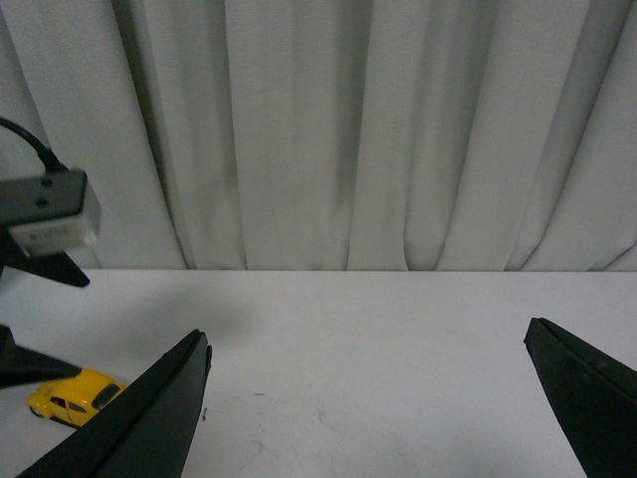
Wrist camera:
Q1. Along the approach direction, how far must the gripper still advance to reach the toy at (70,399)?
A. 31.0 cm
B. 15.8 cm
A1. B

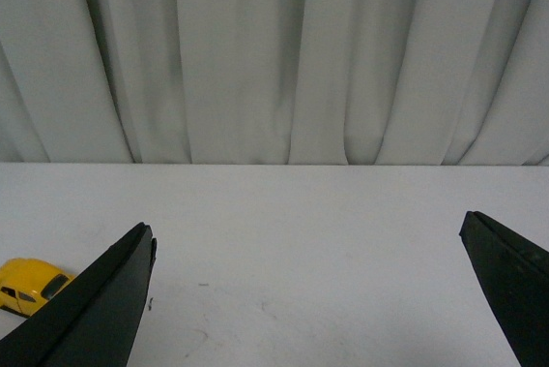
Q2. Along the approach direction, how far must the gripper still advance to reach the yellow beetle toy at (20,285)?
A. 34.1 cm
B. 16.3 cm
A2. B

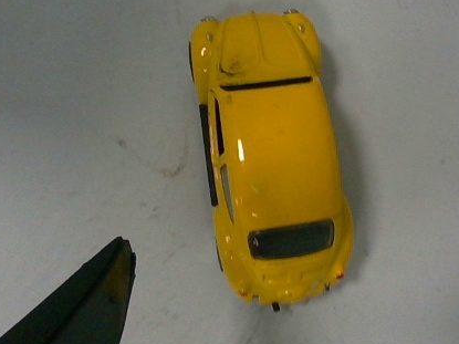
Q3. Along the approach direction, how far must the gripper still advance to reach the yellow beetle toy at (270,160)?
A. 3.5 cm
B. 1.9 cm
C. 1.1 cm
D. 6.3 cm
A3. A

